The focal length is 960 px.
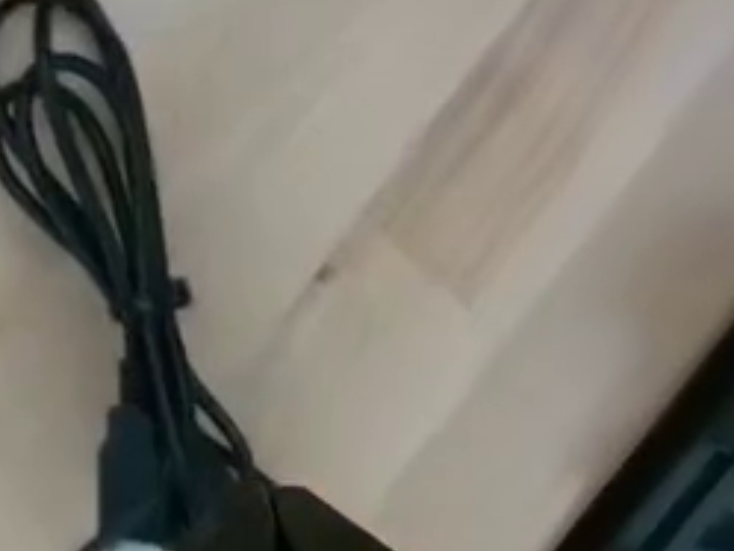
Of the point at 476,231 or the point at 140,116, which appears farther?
the point at 476,231

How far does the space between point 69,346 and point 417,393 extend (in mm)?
81

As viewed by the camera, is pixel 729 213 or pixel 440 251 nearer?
pixel 440 251

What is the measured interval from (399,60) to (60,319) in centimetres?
9.2

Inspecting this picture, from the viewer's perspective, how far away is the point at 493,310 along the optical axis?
232mm

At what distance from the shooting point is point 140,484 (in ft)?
0.577

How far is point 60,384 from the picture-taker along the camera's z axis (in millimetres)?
194

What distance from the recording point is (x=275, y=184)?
0.208 m

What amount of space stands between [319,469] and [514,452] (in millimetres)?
49

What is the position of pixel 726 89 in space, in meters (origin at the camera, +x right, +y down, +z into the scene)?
(0.080, -0.042, 0.249)

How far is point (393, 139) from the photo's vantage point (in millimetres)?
218

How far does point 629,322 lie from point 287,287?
8.6 cm

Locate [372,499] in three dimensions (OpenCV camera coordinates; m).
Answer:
(0.001, 0.052, 0.225)

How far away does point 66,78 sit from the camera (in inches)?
7.36

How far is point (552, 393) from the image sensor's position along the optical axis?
0.240m

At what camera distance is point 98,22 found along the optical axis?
7.31 inches

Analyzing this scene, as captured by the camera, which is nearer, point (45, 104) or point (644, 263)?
point (45, 104)

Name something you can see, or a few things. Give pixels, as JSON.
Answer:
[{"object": "coiled black cable", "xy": [95, 172]}]
